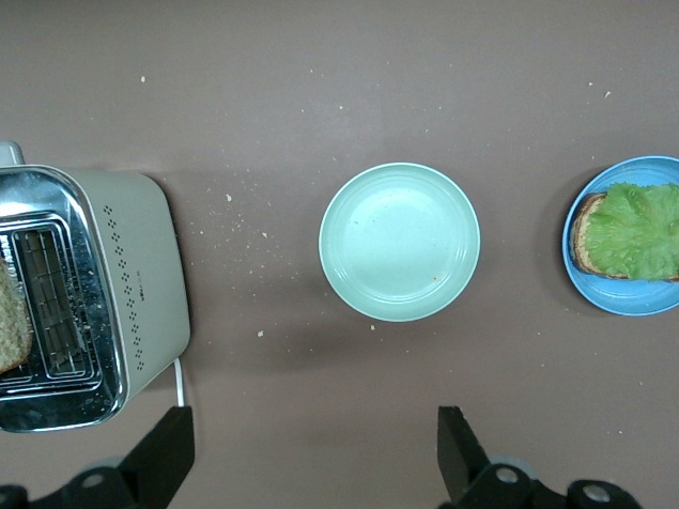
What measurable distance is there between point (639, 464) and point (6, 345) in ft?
2.57

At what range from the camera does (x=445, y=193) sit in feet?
1.67

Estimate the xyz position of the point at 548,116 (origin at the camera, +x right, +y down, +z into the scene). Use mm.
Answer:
(258, -171, 507)

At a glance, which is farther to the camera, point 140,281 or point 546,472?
point 546,472

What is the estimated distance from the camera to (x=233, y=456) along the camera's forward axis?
594 millimetres

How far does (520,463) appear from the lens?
1.898 feet

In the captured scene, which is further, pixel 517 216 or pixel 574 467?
pixel 574 467

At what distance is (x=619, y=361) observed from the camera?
55.2 cm

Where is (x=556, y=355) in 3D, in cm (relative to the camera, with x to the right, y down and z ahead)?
(29.4, 13.7, 55.4)

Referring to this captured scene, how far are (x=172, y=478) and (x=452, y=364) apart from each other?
1.582ft

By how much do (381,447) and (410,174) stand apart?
0.38m

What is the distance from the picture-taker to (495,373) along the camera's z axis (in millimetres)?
561

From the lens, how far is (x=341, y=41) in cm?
50.2

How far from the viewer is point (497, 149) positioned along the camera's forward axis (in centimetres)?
51.6

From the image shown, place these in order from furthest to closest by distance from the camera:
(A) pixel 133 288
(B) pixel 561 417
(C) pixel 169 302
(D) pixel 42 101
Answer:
1. (B) pixel 561 417
2. (D) pixel 42 101
3. (C) pixel 169 302
4. (A) pixel 133 288

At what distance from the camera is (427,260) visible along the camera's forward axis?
532mm

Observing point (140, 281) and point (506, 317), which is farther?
point (506, 317)

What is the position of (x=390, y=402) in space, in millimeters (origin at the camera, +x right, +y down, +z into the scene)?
(71, 206, 572)

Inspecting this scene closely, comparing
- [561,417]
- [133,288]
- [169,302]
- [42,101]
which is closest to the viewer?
[133,288]

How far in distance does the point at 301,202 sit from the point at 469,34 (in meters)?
0.29

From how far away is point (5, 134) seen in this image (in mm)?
534

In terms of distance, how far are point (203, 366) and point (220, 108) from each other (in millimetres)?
344

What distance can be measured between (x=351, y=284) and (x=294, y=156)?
17.9cm
